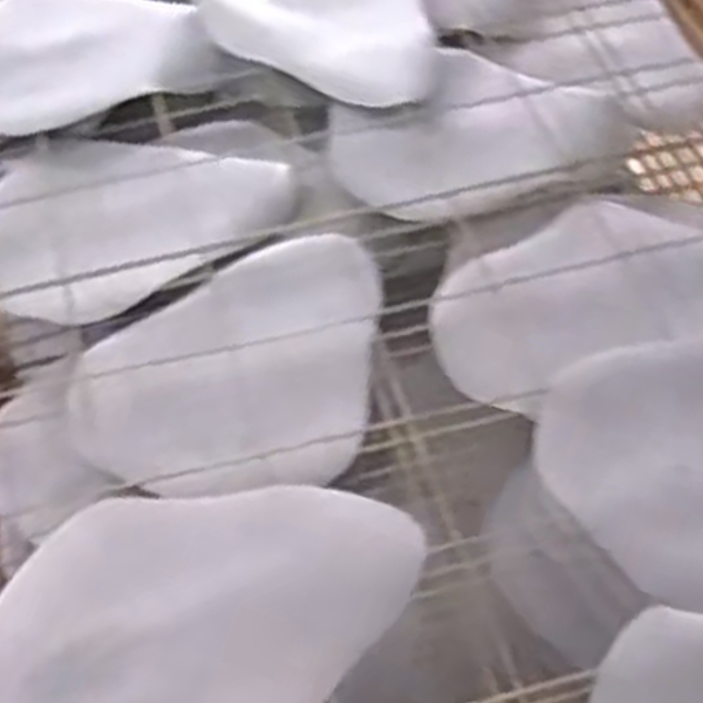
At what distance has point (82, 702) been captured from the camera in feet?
1.941

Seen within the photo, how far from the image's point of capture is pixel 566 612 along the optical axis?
683mm

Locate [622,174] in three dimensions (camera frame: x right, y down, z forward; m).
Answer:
(0.238, -0.154, 0.967)

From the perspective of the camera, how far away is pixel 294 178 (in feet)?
3.045

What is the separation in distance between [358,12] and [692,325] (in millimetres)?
443

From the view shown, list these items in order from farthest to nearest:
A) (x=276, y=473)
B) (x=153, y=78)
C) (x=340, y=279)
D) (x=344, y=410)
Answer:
1. (x=153, y=78)
2. (x=340, y=279)
3. (x=344, y=410)
4. (x=276, y=473)

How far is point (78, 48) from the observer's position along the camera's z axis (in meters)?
1.045

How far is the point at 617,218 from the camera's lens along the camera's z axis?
882mm

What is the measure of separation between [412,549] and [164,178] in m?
0.422

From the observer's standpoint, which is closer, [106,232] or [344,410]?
[344,410]

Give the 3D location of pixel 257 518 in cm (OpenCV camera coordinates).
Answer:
(-5.6, 10.0, 65.1)

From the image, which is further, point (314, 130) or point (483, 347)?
point (314, 130)

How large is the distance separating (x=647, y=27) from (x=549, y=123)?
20.2 cm

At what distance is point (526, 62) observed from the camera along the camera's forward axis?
101.4 centimetres

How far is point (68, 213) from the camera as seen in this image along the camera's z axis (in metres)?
0.897

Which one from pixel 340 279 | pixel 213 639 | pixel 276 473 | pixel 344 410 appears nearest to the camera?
pixel 213 639

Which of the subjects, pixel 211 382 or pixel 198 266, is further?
pixel 198 266

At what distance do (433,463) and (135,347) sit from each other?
0.227m

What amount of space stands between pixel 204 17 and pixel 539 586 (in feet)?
2.107

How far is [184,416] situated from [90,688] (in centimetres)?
19.9

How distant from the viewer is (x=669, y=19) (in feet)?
3.530

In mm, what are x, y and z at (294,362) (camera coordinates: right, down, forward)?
(-40, 8, 766)

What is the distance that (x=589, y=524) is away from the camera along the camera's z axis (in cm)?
65.5
